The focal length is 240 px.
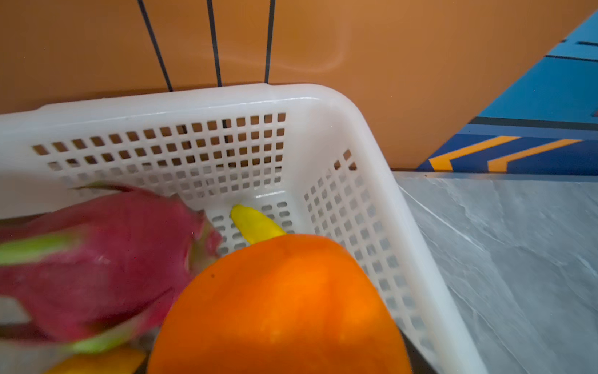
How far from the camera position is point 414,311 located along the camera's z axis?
0.14m

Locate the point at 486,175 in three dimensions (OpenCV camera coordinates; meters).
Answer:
(0.239, -0.014, 0.325)

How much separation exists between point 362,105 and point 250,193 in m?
0.12

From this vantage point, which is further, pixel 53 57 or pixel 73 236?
pixel 53 57

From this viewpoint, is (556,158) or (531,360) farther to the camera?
(556,158)

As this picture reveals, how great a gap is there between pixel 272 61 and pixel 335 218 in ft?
0.40

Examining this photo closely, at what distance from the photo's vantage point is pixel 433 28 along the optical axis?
15.7 cm

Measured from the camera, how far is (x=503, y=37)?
0.17 meters

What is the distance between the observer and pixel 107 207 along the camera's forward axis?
0.14m

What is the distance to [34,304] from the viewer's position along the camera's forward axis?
0.11 meters

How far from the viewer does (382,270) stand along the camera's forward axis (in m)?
0.16

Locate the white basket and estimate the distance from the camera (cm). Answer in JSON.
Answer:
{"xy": [170, 107], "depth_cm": 14.9}

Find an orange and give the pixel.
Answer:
(285,318)

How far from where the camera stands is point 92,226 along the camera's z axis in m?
0.12

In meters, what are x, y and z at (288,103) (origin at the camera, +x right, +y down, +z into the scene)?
(-0.008, -0.056, 0.171)

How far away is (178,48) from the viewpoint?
0.15 m

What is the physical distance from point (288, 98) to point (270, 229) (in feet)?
0.32

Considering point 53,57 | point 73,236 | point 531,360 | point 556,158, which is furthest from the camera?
point 556,158

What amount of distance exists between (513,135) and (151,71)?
0.36m
